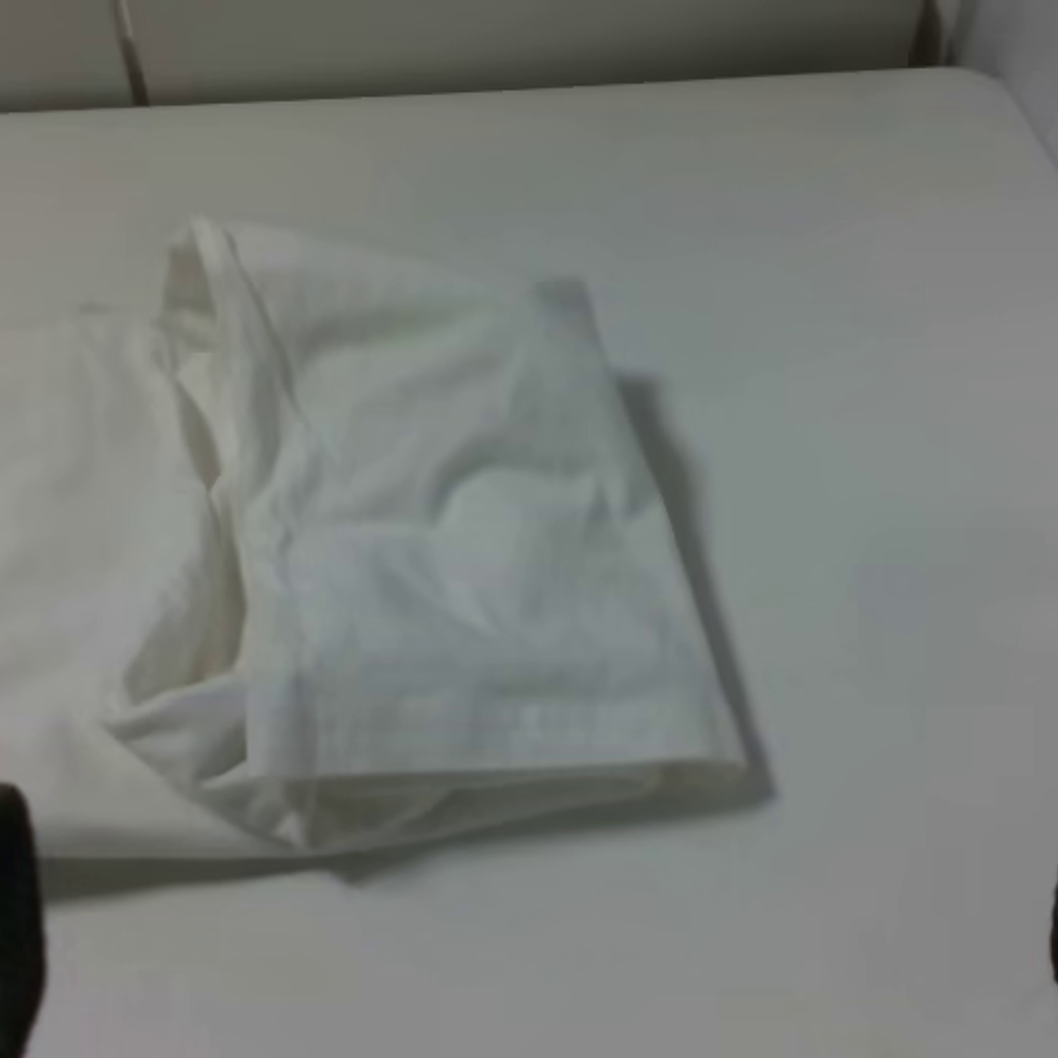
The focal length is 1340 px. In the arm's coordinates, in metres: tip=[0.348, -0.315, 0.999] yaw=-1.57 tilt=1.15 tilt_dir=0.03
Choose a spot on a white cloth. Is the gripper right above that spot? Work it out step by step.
White cloth: at (314, 538)
Spot straight below the gripper: below the picture
Offset right in the picture ≈ -0.070 m
Offset up in the picture ≈ 0.238 m
Picture right, in the arm's axes = (cos(yaw), sin(yaw)) = (cos(-1.57), sin(-1.57)) = (0.001, -1.000)
Picture up, in the arm's axes = (-sin(yaw), cos(yaw)) = (1.000, 0.001)
Move = offset right × picture right + offset up × picture up = -0.070 × (0.001, -1.000) + 0.238 × (1.000, 0.001) = (0.238, 0.070) m
Target = tip + move = (0.348, -0.315) + (0.238, 0.070) = (0.586, -0.245) m
Length of the move = √(0.238² + 0.070²) = 0.248 m
Lined up (within 0.02 m)? 0.248 ≥ 0.02, so no
